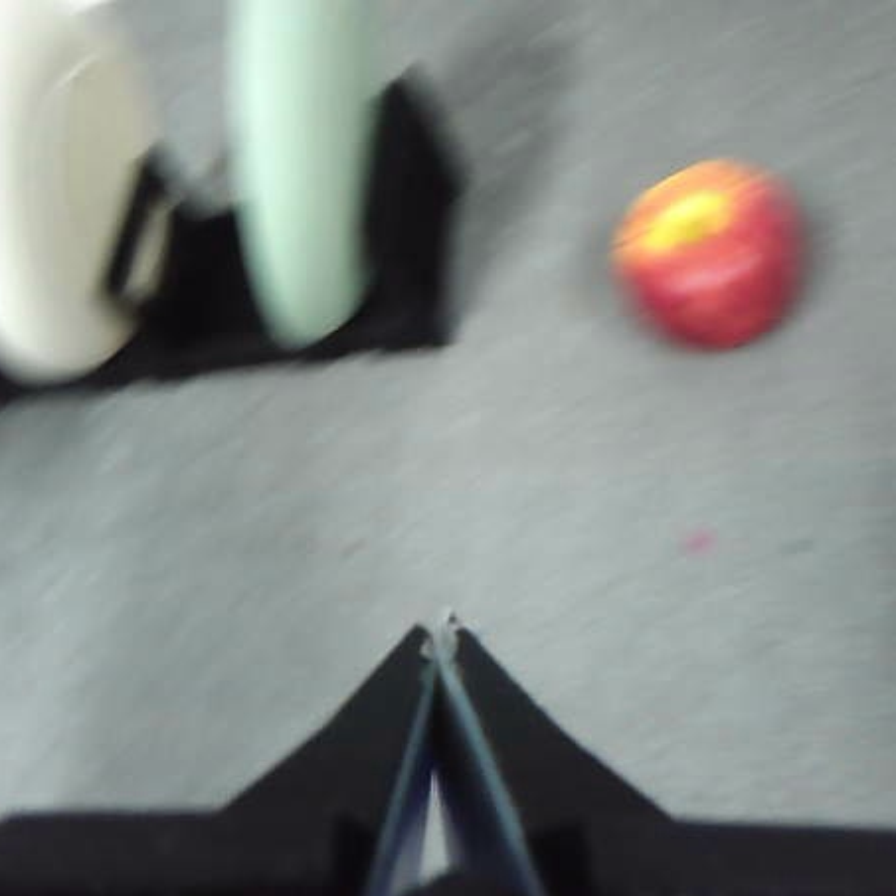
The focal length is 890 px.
Prompt: how far left right up down to get on the apple
Give it in centimetres. Answer in JSON. Positive means right and down.
Response: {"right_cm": 10.4, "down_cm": -2.5}

Prompt: Tell the distance of the fingers tips to the yellow plate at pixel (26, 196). Give it in centimetres. Answer in JSON.
Response: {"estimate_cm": 34.8}

Prompt: Quick check: fingertips to the apple, along the approach axis, how far (centimetres)? Answer in JSON.
Response: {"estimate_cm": 24.7}

